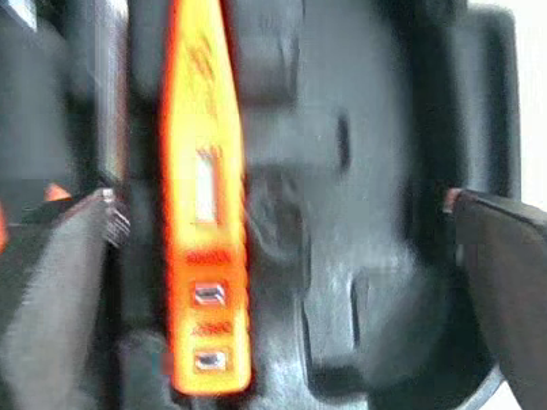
<question>Next, the distance between the surface at (368, 103) and the surface at (478, 45).</question>
<answer>About 3.0 cm.</answer>
<question>Depth reading at the surface at (27, 196)?</question>
<answer>About 11.0 cm.</answer>
<question>Roughly how far is the surface at (383, 224) from the surface at (395, 125) in the actual scene?</question>
<answer>About 2.6 cm.</answer>
<question>The surface at (395, 125) closer than 7.3 cm to the lens?</question>
<answer>Nope.</answer>
<question>What is the distance between the surface at (27, 196) and the surface at (348, 112), measured point to point?</question>
<answer>About 7.9 cm.</answer>
<question>Looking at this photo, what's the depth of the surface at (140, 254)?</question>
<answer>About 12.0 cm.</answer>
<question>How far into the scene is the surface at (368, 103), counting from the camera?</question>
<answer>About 13.8 cm.</answer>
